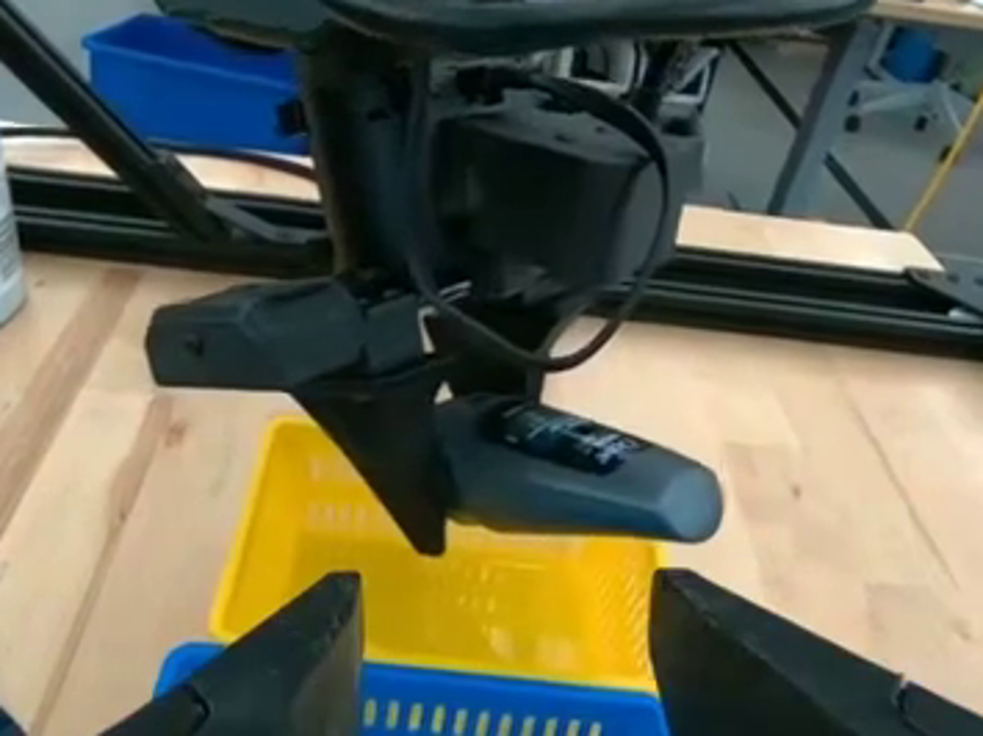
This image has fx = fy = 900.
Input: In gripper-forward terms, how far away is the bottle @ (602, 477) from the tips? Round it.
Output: Roughly 13 centimetres.
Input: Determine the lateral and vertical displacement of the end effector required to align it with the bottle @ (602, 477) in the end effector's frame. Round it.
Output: Right 4 centimetres / down 4 centimetres.
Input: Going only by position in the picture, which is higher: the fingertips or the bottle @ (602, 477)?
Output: The bottle @ (602, 477).
